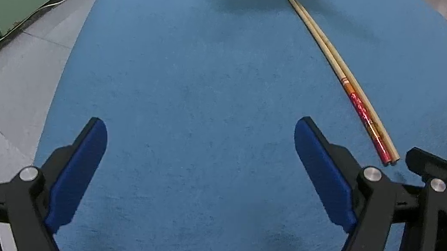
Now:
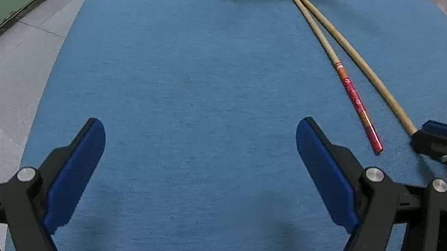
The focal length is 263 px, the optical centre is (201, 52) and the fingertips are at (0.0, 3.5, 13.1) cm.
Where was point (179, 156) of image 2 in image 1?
[179, 164]
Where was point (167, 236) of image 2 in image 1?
[169, 238]
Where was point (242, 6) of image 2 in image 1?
[240, 18]
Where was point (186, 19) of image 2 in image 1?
[186, 32]
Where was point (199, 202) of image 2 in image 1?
[199, 207]
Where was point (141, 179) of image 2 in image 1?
[143, 186]
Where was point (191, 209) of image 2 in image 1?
[191, 214]
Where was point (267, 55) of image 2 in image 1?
[263, 66]
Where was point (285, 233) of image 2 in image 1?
[279, 235]
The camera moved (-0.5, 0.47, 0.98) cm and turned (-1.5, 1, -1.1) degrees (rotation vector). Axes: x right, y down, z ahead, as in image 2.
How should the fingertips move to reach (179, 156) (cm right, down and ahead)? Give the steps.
Match in image 1: (179, 164)
Lens distortion: small
Without the rotation = (179, 164) rotated by (1.5, -1, 1.1) degrees = (173, 156)
Disparity in x = 173 − 179 = -6 px, too small to triangulate
Depth ≈ 15.4 cm
Right of the camera ≈ -1.4 cm
Down from the camera ≈ 6.4 cm
From the fingertips = (right, down, depth) − fingertips = (-1.4, 6.4, 15.4) − (0.0, 3.5, 13.1) = (-1.4, 2.9, 2.3) cm
If I closed now, would that point be between the fingertips? no
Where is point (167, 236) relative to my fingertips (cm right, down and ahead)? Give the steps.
Match in image 1: (169, 238)
Lens distortion: too large to triangulate
Depth ≈ 11.5 cm
Right of the camera ≈ -1.8 cm
Down from the camera ≈ 9.9 cm
From the fingertips = (right, down, depth) − fingertips = (-1.8, 9.9, 11.5) − (0.0, 3.5, 13.1) = (-1.8, 6.4, -1.6) cm
If I closed now, would that point be between the fingertips? no
